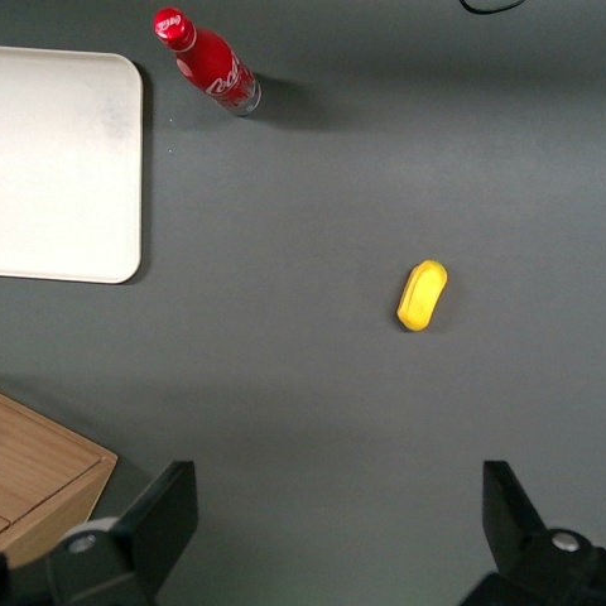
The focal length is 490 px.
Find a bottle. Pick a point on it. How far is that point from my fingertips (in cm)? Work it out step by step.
Where the fingertips would meet: pixel (333, 471), depth: about 15.5 cm
Bottle: pixel (208, 62), depth: about 43.6 cm
Ahead = object depth - fingertip depth = 43.6 - 15.5 = 28.1 cm
Right of the fingertips: about -13.1 cm
Down from the fingertips: about -27.2 cm
Straight-line distance = sqrt(ahead^2 + right^2 + down^2) = sqrt(28.1^2 + (-13.1)^2 + (-27.2)^2) = 41.2 cm
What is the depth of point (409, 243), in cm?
58.2
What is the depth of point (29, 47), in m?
0.562
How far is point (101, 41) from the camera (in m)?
0.560
